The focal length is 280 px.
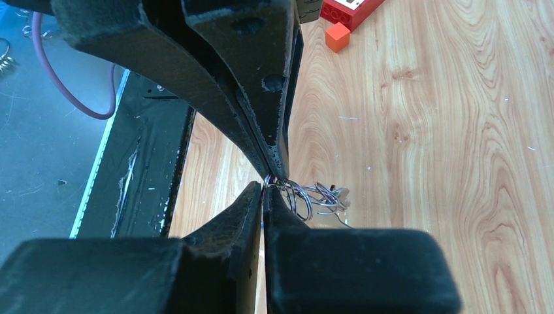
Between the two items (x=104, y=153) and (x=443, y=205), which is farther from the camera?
(x=104, y=153)

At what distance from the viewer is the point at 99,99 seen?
444 millimetres

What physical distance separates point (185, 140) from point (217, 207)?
0.111 meters

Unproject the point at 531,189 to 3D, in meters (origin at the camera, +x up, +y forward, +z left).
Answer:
(-0.036, 0.292, -0.271)

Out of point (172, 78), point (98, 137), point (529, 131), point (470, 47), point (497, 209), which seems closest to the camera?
point (172, 78)

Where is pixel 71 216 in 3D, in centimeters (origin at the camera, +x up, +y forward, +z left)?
(-8.3, 37.4, 27.3)

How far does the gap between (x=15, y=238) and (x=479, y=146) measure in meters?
0.602

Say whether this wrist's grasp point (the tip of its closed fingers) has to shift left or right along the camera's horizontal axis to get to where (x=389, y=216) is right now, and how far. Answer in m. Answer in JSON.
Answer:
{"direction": "right", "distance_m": 0.132}

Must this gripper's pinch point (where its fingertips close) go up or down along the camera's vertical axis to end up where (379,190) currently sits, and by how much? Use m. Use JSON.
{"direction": "down", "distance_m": 0.022}

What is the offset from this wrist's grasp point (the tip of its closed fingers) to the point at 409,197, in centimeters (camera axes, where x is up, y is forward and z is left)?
(-2.9, 16.1, -15.7)

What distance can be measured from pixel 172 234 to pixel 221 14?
334mm

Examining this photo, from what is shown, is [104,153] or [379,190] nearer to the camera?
[379,190]

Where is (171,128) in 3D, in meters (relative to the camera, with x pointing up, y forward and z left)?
(0.038, 0.400, 0.147)

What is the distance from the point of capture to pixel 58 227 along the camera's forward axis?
14.62 inches

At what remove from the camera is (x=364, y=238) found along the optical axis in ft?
0.111

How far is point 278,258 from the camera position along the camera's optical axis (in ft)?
0.108

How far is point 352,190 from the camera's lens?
0.325 m

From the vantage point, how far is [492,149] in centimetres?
31.4

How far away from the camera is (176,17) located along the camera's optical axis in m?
0.069

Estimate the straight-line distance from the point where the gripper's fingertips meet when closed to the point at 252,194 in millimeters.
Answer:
21

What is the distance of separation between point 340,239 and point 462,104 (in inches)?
15.19

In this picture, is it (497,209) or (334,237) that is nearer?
(334,237)

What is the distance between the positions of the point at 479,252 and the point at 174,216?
34.0cm

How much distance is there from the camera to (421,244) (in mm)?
33

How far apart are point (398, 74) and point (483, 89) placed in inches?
3.99

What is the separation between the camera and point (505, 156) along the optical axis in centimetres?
30.9

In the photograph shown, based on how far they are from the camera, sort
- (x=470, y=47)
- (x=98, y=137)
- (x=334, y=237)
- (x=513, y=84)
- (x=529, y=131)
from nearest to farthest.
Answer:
(x=334, y=237), (x=529, y=131), (x=513, y=84), (x=470, y=47), (x=98, y=137)
